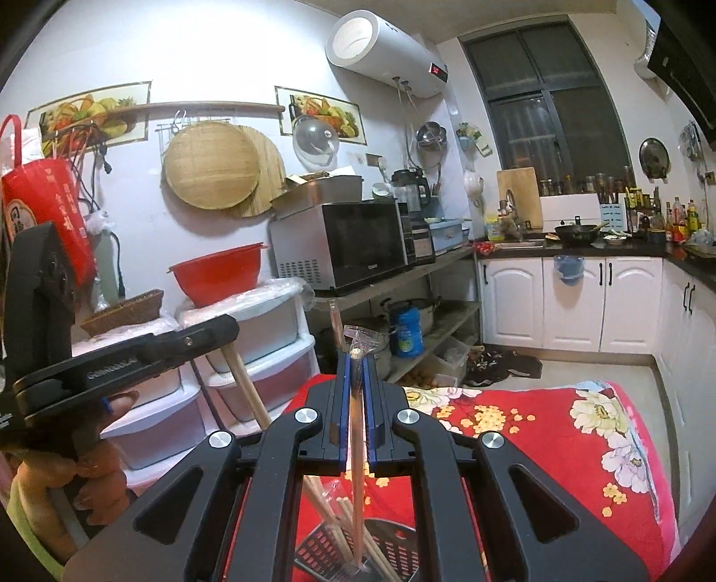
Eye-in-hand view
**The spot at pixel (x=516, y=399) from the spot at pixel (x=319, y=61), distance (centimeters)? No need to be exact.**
It comes to 176 cm.

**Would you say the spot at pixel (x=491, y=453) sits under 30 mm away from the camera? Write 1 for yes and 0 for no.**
0

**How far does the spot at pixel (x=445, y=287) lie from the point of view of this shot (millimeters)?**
1778 mm or so.

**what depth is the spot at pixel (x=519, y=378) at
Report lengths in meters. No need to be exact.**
Maybe 1.36 m.

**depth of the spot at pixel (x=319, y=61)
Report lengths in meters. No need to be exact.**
Somewhere near 1.14 m.

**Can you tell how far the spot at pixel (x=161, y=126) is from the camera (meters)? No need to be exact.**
Maybe 0.67 m.

